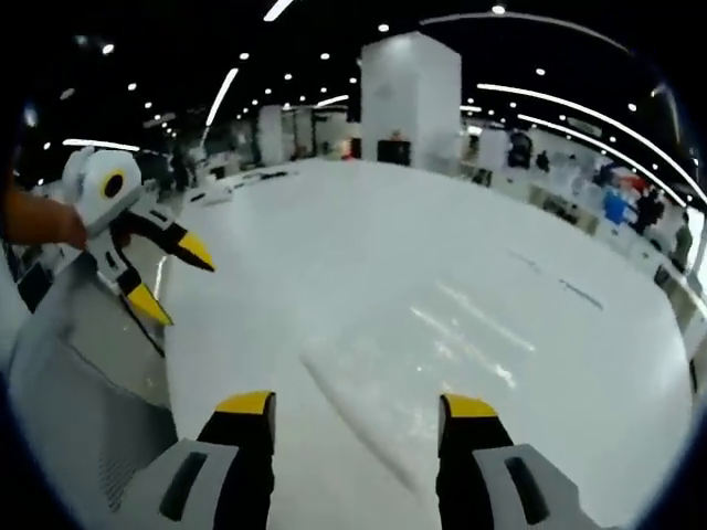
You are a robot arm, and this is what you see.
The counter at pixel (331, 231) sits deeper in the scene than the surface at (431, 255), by 7.7 cm.
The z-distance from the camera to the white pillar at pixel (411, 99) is 191.6 cm.
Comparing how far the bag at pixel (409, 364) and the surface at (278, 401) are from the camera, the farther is the bag at pixel (409, 364).
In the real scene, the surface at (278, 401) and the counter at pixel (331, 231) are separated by 34.4 cm, point to point.
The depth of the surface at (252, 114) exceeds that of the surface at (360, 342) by 343.7 cm.
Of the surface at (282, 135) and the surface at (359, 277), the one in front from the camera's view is the surface at (359, 277).
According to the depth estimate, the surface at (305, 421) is 16.4 cm from the camera.
